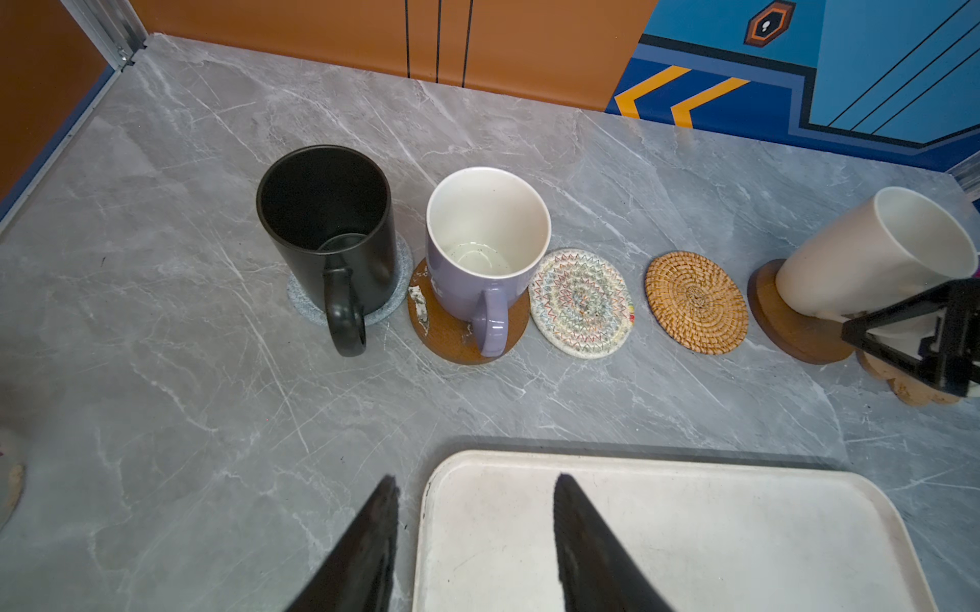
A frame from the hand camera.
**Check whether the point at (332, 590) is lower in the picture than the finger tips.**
yes

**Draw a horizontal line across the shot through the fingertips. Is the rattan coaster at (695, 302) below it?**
no

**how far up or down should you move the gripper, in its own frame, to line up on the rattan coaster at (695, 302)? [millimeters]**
down 70

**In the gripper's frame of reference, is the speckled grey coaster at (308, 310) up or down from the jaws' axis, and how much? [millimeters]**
down 51

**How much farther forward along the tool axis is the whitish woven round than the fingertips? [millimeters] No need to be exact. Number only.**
227

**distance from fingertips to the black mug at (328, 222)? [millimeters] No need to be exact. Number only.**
257

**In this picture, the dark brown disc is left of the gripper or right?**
right

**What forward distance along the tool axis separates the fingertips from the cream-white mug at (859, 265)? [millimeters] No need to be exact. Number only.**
199

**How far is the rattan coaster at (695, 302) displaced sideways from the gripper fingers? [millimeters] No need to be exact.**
right 223

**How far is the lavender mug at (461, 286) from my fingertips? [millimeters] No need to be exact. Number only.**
151

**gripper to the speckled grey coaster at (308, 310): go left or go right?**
left

